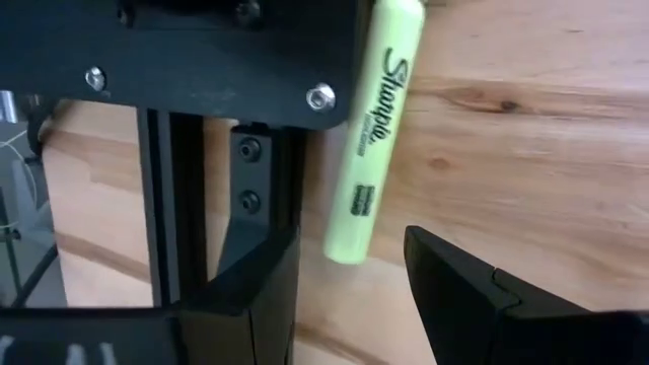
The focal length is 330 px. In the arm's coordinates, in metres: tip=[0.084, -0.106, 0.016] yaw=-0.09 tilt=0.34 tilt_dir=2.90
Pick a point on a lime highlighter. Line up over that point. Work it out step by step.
Lime highlighter: pixel (372, 133)
Where the gripper would land: (366, 225)
Offset right in the picture ≈ 0.002 m
Offset up in the picture ≈ 0.034 m
Picture right, in the arm's axes = (cos(yaw), sin(yaw)) = (cos(-0.09), sin(-0.09)) = (0.996, -0.090)
Picture up, in the arm's axes = (-sin(yaw), cos(yaw)) = (0.090, 0.996)
Move = offset right × picture right + offset up × picture up = 0.002 × (0.996, -0.090) + 0.034 × (0.090, 0.996) = (0.005, 0.034) m
Goal = tip + move = (0.084, -0.106) + (0.005, 0.034) = (0.089, -0.072) m
Length of the move = √(0.005² + 0.034²) = 0.034 m
Lined up to begin with (within 0.02 m)? 0.034 ≥ 0.02, so no
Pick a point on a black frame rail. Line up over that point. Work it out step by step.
Black frame rail: pixel (187, 203)
Where the gripper would land: (366, 225)
Offset right in the picture ≈ -0.089 m
Offset up in the picture ≈ -0.003 m
Picture right, in the arm's axes = (cos(yaw), sin(yaw)) = (cos(-0.09), sin(-0.09)) = (0.996, -0.090)
Picture up, in the arm's axes = (-sin(yaw), cos(yaw)) = (0.090, 0.996)
Move = offset right × picture right + offset up × picture up = -0.089 × (0.996, -0.090) + (-0.003) × (0.090, 0.996) = (-0.089, 0.005) m
Goal = tip + move = (0.084, -0.106) + (-0.089, 0.005) = (-0.005, -0.101) m
Length of the move = √((-0.089)² + 0.005²) = 0.089 m
Lined up to begin with (within 0.02 m)? 0.089 ≥ 0.02, so no
